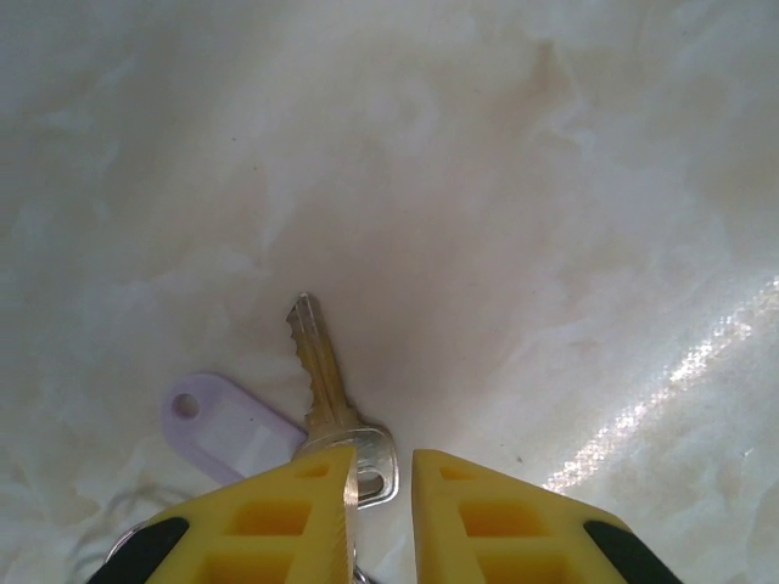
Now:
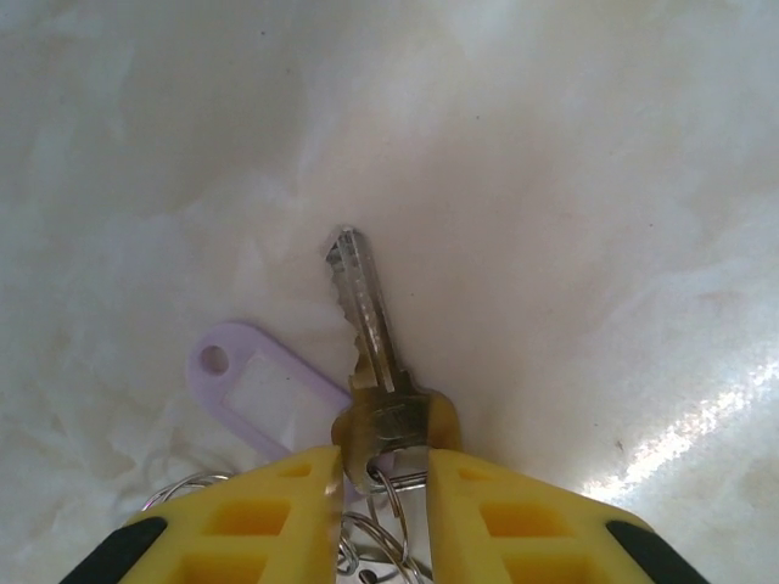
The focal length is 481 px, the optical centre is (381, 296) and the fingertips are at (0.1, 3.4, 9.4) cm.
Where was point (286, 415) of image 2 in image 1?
[249, 451]
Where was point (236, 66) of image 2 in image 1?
[210, 163]
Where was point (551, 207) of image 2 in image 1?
[461, 278]
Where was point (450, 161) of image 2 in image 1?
[385, 243]
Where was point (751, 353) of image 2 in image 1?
[607, 385]
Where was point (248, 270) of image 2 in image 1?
[217, 329]
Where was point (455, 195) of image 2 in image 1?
[389, 269]
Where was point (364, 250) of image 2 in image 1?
[317, 311]
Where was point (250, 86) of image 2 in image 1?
[221, 179]
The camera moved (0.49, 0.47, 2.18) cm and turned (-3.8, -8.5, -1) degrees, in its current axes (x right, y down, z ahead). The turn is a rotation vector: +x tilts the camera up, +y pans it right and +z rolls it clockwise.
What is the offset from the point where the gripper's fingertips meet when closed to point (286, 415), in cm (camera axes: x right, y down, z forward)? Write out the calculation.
In image 1: (249, 451)
Lens distortion: small
Without the rotation = (249, 451) rotated by (3.8, 8.5, 1) degrees = (323, 411)
Parallax in x = 323 − 286 = 37 px
Pixels from centre = 323 − 381 = -58 px
Depth = (focal length × move right − pixels from centre × move ahead) ÷ parallax = (481 × 0.49 − (-58) × 2.18) ÷ 37 = (235.69 − (-126.44)) ÷ 37 = 362.13 ÷ 37 = 9.8 cm
Right of the camera = (x − centre x) × depth ÷ focal length = (286 − 381) × 9.8 ÷ 481 = -1.9 cm
Down from the camera = (y − centre y) × depth ÷ focal length = (415 − 296) × 9.8 ÷ 481 = 2.4 cm
From the fingertips = (right, down, depth) − fingertips = (-1.9, 2.4, 9.8) − (0.1, 3.4, 9.4) = (-2.0, -1.0, 0.4) cm
Between the fingers? maybe
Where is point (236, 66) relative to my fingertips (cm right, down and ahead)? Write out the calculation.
In image 1: (210, 163)
Lens distortion: small
Without the rotation = (210, 163) rotated by (3.8, 8.5, 1) degrees = (287, 132)
Parallax in y = 132 − 66 = 66 px
Pixels from centre = 132 − 296 = -164 px
Depth = (focal length × move down − pixels from centre × move ahead) ÷ parallax = (481 × 0.47 − (-164) × 2.18) ÷ 66 = (226.07 − (-357.52)) ÷ 66 = 583.59 ÷ 66 = 8.8 cm
Right of the camera = (x − centre x) × depth ÷ focal length = (236 − 381) × 8.8 ÷ 481 = -2.7 cm
Down from the camera = (y − centre y) × depth ÷ focal length = (66 − 296) × 8.8 ÷ 481 = -4.2 cm
From the fingertips = (right, down, depth) − fingertips = (-2.7, -4.2, 8.8) − (0.1, 3.4, 9.4) = (-2.8, -7.6, -0.6) cm
Between the fingers? no
